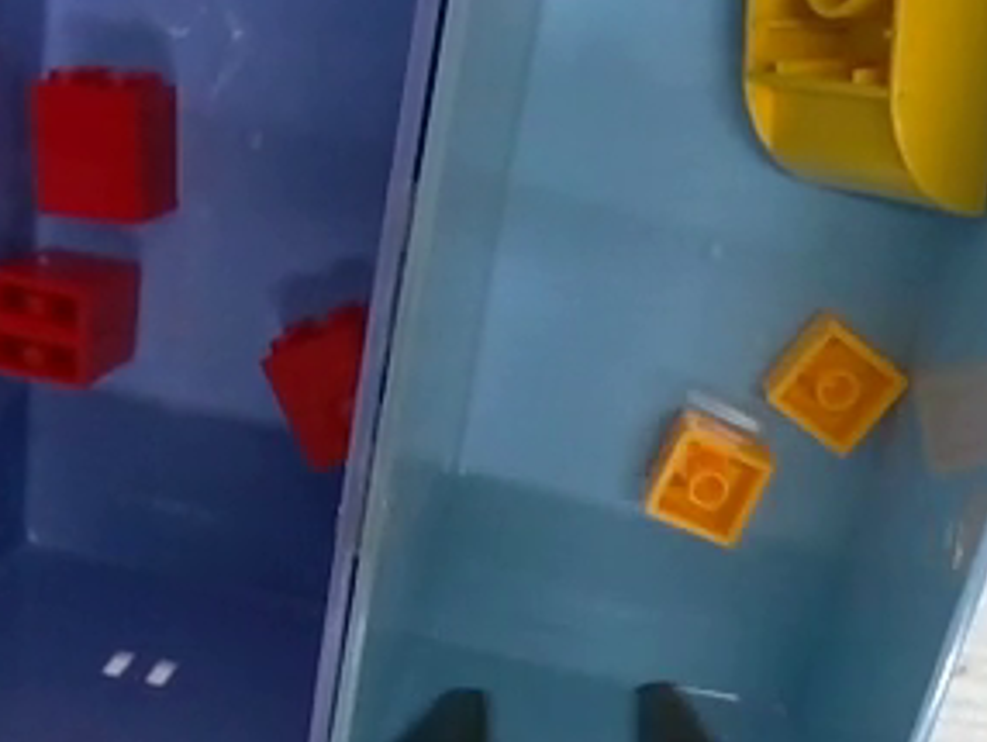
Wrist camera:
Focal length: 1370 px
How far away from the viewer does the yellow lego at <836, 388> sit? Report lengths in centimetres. 21.5 centimeters.
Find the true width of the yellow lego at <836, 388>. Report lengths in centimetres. 1.8 centimeters.
